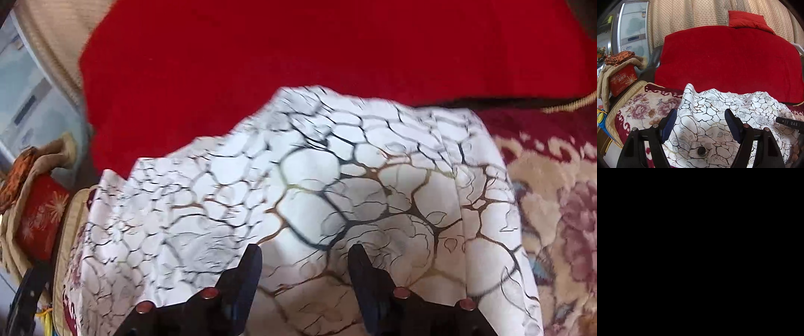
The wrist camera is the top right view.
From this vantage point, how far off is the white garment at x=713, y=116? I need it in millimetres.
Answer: 211
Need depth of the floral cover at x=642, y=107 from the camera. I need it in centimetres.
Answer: 31.6
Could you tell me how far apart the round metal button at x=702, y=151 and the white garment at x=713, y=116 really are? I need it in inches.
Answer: 4.2
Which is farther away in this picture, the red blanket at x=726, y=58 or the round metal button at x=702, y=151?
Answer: red blanket
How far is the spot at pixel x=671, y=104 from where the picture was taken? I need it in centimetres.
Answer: 33.6
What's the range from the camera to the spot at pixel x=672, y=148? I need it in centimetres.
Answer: 12.7
